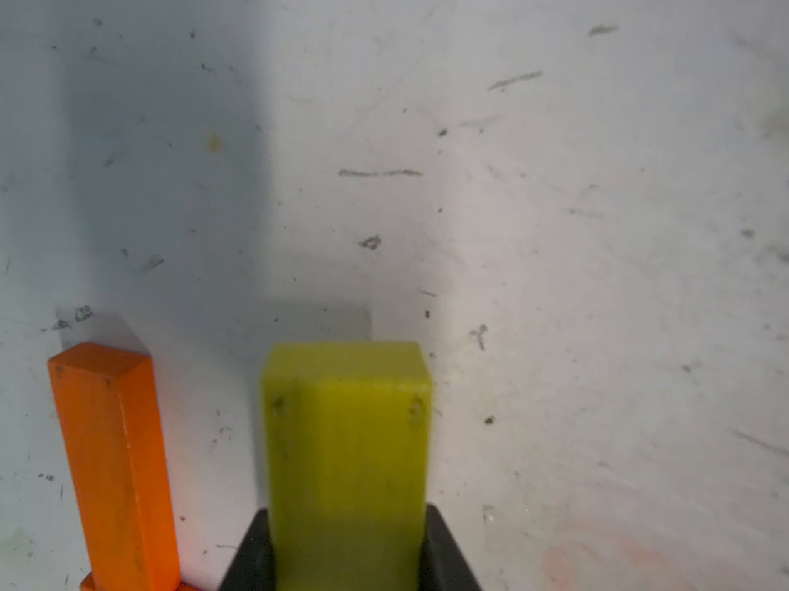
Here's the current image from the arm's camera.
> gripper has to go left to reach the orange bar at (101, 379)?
Yes
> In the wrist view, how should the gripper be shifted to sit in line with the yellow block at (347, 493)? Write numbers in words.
Zero centimetres to the right; two centimetres up
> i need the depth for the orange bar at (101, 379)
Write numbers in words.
Twelve centimetres
